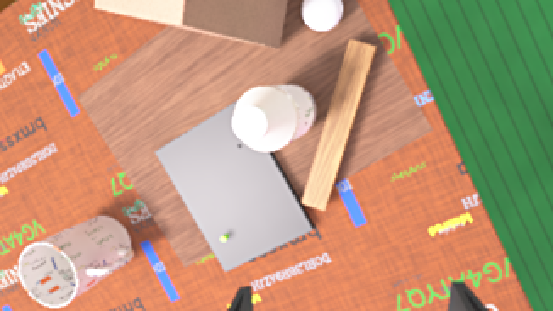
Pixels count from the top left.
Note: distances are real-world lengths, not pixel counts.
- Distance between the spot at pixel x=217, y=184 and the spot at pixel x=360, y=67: 0.224 meters
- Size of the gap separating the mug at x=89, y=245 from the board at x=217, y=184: 0.093 meters
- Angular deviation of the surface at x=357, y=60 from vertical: 90°
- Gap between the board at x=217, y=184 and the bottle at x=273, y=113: 0.013 meters
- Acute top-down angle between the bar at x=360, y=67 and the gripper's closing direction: 73°
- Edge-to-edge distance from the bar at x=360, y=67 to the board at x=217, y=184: 0.007 meters
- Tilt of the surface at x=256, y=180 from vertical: 90°
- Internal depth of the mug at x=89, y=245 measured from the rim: 0.095 meters
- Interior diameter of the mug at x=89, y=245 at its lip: 0.078 meters
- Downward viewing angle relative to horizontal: 70°
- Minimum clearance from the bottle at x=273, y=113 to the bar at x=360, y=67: 0.015 meters
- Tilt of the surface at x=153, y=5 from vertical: 90°
